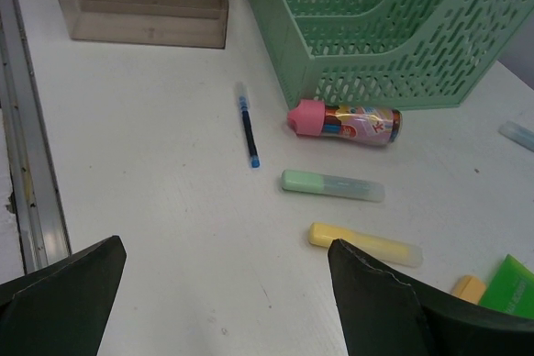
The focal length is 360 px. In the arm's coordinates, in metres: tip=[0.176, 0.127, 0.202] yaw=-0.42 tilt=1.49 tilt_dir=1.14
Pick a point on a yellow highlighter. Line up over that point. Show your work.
Yellow highlighter: pixel (383, 249)
Where the gripper would land: (205, 353)
Offset right in the image ≈ 0.172 m
Offset up in the image ≈ 0.101 m
Image right, in the arm's axes = (cos(yaw), sin(yaw)) = (cos(-0.42), sin(-0.42)) = (0.913, -0.408)
Image up, in the arm's axes = (-sin(yaw), cos(yaw)) = (0.408, 0.913)
Move = offset right · image right + offset up · image up = 0.172 · (0.913, -0.408) + 0.101 · (0.408, 0.913) = (0.198, 0.022) m
New position = tip + move = (0.176, 0.127) + (0.198, 0.022) = (0.374, 0.149) m
Distance to move = √(0.198² + 0.022²) = 0.199 m
Lined up before moving (within 0.02 m)? 0.199 ≥ 0.02, so no
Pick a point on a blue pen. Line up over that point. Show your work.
Blue pen: pixel (241, 90)
Where the gripper would land: (205, 353)
Offset right in the image ≈ 0.028 m
Offset up in the image ≈ 0.340 m
Image right, in the arm's axes = (cos(yaw), sin(yaw)) = (cos(-0.42), sin(-0.42)) = (0.913, -0.408)
Image up, in the arm's axes = (-sin(yaw), cos(yaw)) = (0.408, 0.913)
Move = offset right · image right + offset up · image up = 0.028 · (0.913, -0.408) + 0.340 · (0.408, 0.913) = (0.164, 0.299) m
New position = tip + move = (0.176, 0.127) + (0.164, 0.299) = (0.340, 0.426) m
Distance to move = √(0.164² + 0.299²) = 0.341 m
Lined up before moving (within 0.02 m)? 0.341 ≥ 0.02, so no
